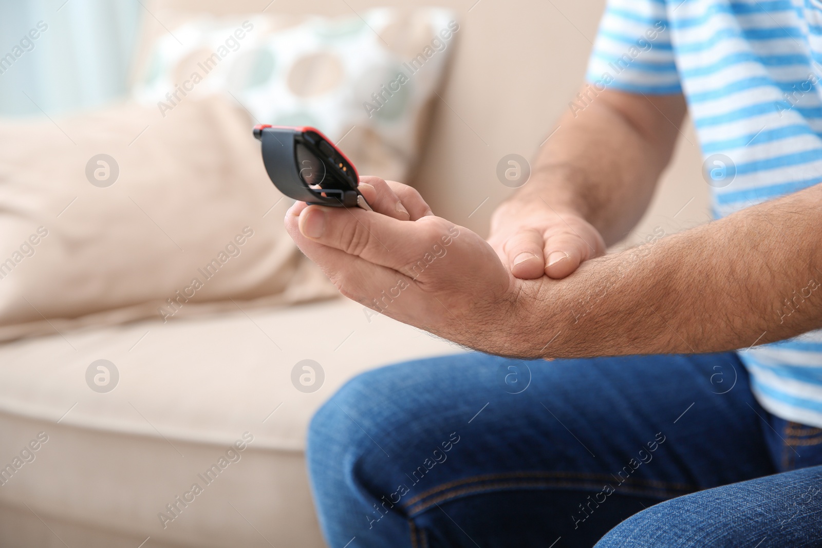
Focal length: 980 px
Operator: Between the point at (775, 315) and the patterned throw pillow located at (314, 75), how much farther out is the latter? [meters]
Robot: Approximately 0.64 m.
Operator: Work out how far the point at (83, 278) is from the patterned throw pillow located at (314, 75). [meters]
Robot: 0.42 m or so.
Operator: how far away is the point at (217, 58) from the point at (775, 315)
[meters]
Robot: Straight line: 0.96 m.
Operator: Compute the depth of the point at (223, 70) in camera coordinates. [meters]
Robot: I'd say 1.42 m.
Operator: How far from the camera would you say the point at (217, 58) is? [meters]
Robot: Somewhere near 1.43 m.
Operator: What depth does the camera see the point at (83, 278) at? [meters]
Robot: The camera is 1.18 m from the point at (83, 278).
